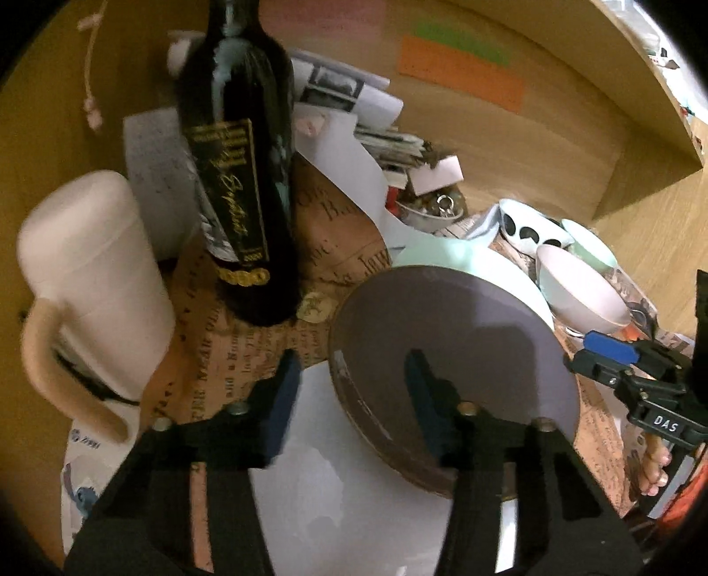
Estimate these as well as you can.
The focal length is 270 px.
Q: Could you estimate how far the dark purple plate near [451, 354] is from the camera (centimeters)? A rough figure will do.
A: 19 centimeters
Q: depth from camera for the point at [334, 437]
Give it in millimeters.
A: 146 millimeters
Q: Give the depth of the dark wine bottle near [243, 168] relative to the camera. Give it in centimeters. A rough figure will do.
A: 13 centimeters
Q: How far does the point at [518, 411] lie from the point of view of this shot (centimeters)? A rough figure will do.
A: 15 centimeters
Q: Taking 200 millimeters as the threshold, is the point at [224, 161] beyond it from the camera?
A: no
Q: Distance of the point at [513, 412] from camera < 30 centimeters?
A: yes
